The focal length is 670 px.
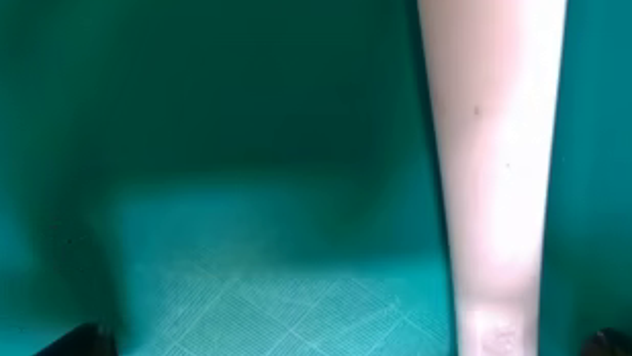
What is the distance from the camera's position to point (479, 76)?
87 mm

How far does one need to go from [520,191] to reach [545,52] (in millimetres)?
20

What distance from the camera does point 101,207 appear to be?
100mm

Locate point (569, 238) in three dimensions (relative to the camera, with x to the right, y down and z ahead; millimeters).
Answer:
(37, 9, 96)

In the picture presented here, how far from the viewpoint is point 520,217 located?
0.307ft

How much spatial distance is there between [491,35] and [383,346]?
0.053 m

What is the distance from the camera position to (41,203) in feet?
0.328

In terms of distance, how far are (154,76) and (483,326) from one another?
0.198 ft

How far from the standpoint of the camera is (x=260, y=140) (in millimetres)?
97

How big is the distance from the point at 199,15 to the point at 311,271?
4.2 cm

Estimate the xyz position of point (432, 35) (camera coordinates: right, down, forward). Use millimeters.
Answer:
(16, -19, 87)

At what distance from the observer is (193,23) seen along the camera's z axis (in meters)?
0.091

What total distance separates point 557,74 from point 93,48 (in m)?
0.064

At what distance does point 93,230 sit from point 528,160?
6.4 centimetres

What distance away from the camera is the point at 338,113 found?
95 mm

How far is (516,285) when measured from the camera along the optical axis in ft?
0.319

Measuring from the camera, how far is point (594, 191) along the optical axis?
0.091 meters

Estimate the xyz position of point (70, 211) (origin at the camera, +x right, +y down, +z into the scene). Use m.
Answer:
(-0.036, 0.005, 0.100)

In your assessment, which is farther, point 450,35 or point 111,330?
point 111,330
